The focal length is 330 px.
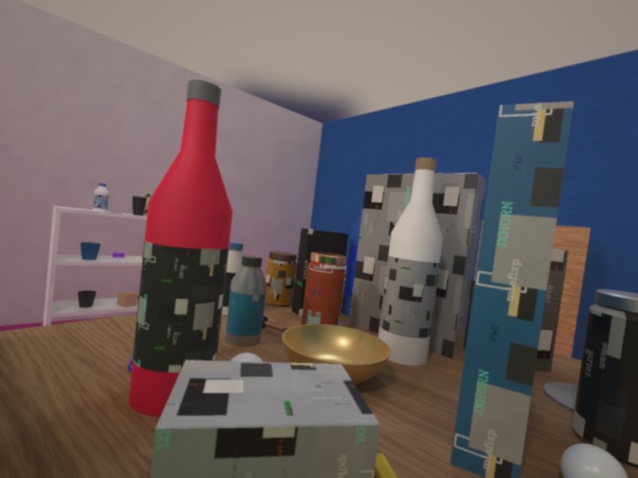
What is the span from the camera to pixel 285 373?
242 mm

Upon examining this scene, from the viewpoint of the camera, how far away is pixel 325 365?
0.265m

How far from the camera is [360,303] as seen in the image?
625 millimetres

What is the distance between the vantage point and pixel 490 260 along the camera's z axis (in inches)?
10.21

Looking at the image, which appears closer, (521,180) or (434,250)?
(521,180)

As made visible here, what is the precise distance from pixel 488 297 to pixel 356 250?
43.9 cm

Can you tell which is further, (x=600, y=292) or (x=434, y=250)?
(x=434, y=250)

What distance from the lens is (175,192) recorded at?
0.283m

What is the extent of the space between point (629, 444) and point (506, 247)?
8.82 inches

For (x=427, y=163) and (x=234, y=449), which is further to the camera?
(x=427, y=163)

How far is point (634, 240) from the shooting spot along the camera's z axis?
213.8 cm

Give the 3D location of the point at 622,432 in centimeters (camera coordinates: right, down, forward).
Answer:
(27.4, 17.4, 29.6)

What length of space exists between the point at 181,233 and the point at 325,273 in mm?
280

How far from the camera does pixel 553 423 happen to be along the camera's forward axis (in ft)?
1.164

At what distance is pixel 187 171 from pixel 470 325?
27.3 cm

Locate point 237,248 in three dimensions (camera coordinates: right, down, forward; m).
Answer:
(-0.152, 0.017, 0.610)

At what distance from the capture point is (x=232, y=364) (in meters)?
0.246
